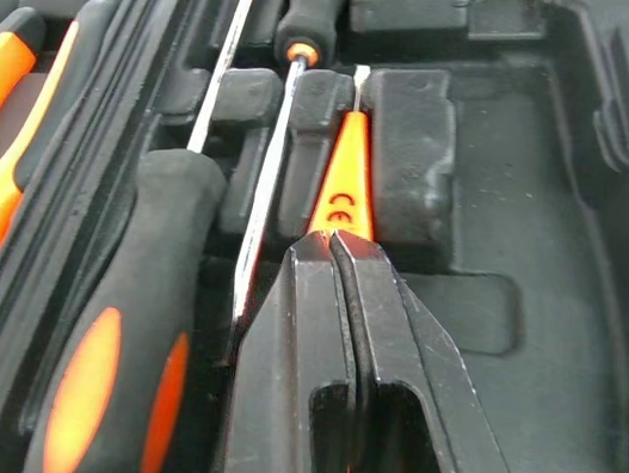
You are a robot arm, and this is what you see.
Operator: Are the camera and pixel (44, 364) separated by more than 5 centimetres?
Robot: Yep.
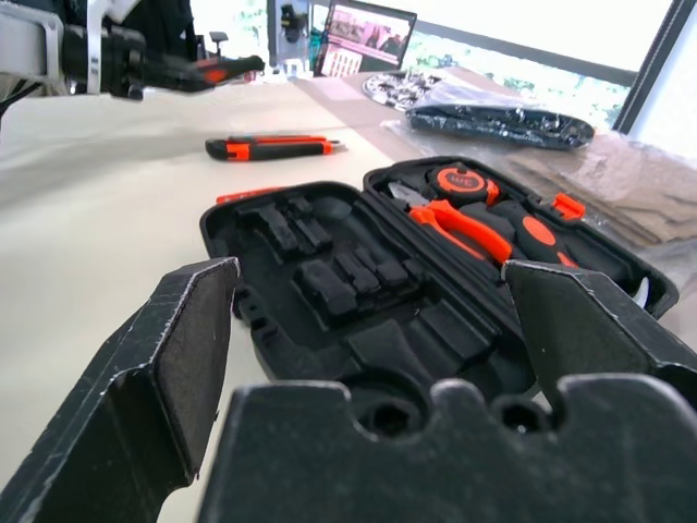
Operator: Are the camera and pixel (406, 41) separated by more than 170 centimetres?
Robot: Nope.
